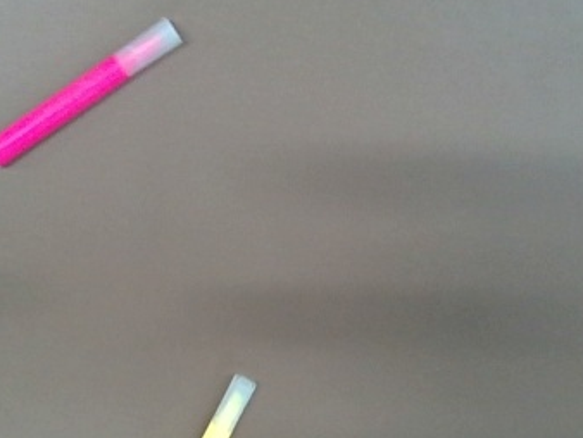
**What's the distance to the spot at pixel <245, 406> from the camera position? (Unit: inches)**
approximately 17.0 in

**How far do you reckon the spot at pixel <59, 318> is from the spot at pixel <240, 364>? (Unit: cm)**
approximately 11.8 cm

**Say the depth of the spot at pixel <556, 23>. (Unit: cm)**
approximately 39.6 cm

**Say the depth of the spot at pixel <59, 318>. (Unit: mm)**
approximately 402 mm

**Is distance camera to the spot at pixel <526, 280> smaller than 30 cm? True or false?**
false

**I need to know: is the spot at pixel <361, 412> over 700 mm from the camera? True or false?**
false

